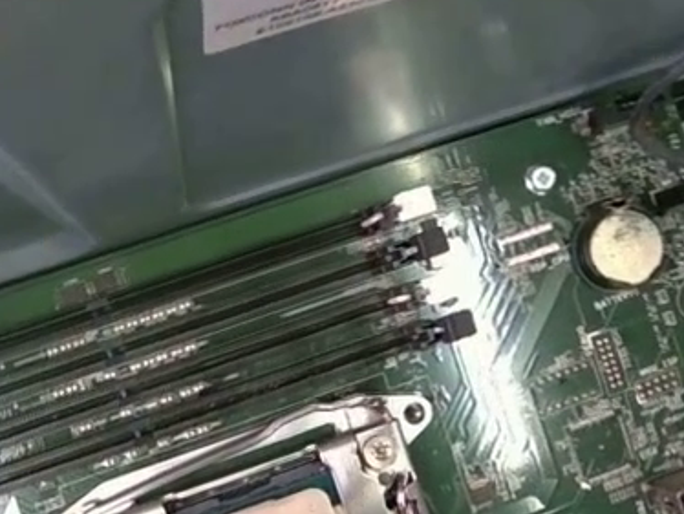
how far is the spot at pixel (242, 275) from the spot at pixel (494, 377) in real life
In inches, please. 2.8 in
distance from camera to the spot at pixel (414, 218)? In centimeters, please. Somewhere near 17.7 cm.
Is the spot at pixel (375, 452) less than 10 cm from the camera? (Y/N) N
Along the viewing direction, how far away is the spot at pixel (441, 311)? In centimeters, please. About 18.4 cm from the camera.
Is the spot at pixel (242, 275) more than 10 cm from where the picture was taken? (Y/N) Y
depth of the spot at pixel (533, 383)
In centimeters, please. It's roughly 19.3 cm from the lens.
